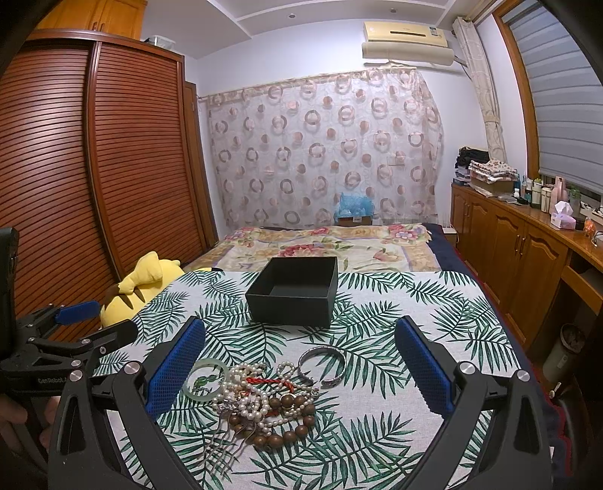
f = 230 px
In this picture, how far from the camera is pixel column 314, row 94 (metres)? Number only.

1.797

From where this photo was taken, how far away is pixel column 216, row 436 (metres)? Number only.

0.186

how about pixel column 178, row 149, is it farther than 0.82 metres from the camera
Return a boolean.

True

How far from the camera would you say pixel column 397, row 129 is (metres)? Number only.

1.760

